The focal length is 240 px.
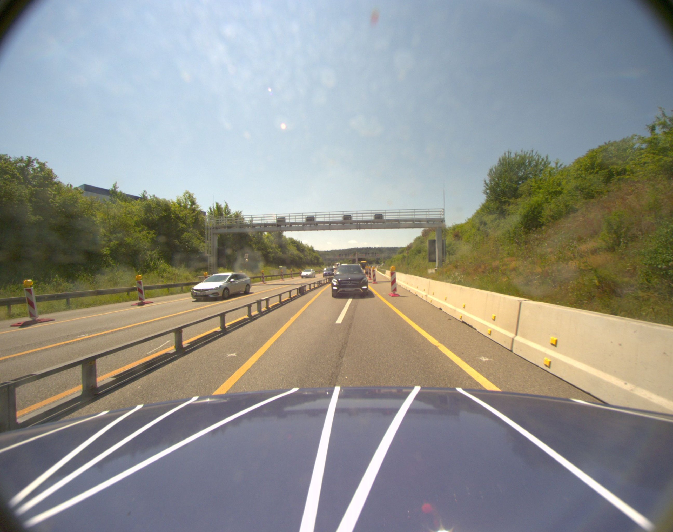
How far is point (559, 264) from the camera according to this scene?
350 inches

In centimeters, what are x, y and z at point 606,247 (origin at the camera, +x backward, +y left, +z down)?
(-901, -1023, -78)

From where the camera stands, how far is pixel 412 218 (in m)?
25.7

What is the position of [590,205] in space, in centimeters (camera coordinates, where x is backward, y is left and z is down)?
(-1432, -1532, -382)

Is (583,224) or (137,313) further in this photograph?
(583,224)

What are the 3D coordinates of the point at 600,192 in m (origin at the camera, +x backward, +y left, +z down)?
(-14.41, -15.98, -4.64)

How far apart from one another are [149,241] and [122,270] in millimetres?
5068

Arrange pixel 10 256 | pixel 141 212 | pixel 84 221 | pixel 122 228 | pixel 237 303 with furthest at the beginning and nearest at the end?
pixel 141 212 → pixel 122 228 → pixel 84 221 → pixel 10 256 → pixel 237 303

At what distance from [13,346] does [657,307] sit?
1610 centimetres

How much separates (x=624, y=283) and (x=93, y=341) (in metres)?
15.0

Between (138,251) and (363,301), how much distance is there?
2216 centimetres

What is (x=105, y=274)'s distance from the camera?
17874mm

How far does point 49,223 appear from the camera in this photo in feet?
53.6

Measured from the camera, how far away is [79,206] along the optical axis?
18075mm

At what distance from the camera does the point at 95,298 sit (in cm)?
1368

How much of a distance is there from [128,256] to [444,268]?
28.6 meters

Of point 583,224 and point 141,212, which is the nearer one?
point 583,224

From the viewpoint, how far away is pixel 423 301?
10494mm

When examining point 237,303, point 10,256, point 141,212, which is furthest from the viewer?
point 141,212

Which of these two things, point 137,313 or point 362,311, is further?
point 137,313

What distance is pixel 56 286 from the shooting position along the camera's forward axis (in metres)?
14.6

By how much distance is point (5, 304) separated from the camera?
31.9ft

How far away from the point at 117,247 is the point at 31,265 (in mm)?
5728
